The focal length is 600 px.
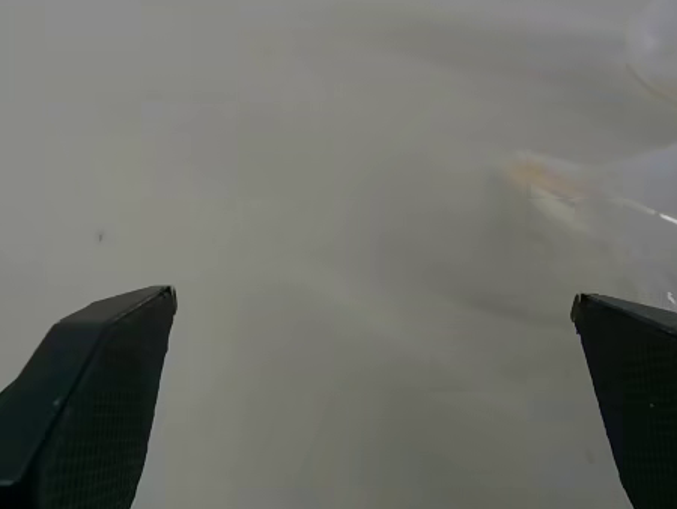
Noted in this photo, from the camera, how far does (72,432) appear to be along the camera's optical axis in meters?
0.062

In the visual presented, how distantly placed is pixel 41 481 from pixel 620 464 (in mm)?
76

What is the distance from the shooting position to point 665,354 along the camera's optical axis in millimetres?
75

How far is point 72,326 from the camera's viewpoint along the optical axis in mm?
72

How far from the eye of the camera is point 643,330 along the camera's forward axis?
8.1 cm

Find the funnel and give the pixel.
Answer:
(637,213)

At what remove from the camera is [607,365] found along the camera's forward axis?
9.1 centimetres

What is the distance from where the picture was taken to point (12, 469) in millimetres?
55

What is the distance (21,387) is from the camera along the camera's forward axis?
0.063 m

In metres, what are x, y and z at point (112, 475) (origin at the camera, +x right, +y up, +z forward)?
(-0.028, -0.027, 0.071)

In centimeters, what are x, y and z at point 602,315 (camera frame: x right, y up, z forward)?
(4.2, -1.0, 9.3)

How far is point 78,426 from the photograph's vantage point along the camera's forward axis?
0.063 meters
